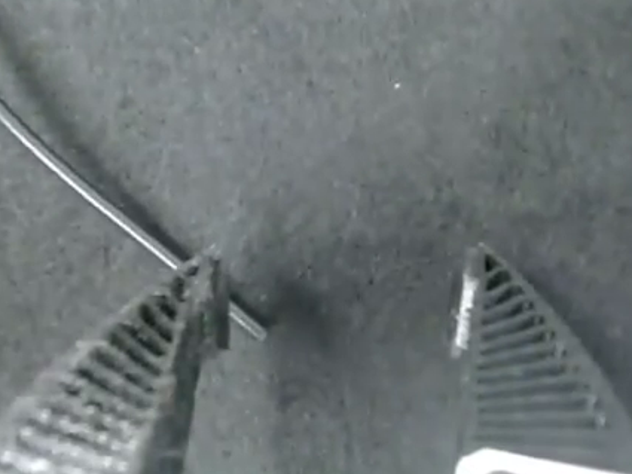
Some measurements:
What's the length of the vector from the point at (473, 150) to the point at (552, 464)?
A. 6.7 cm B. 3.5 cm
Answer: A. 6.7 cm
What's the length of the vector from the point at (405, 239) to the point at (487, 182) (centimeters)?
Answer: 2.0 cm
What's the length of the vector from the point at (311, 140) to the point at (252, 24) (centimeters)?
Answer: 2.7 cm
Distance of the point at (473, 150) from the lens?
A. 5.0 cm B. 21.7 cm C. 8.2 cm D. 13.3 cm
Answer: D. 13.3 cm
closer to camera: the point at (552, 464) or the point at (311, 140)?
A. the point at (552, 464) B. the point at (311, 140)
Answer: A. the point at (552, 464)
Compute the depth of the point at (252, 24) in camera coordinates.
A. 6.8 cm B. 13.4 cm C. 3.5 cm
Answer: B. 13.4 cm
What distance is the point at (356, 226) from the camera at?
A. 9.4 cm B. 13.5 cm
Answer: B. 13.5 cm
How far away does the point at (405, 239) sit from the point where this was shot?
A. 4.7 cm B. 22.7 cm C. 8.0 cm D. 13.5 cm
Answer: D. 13.5 cm
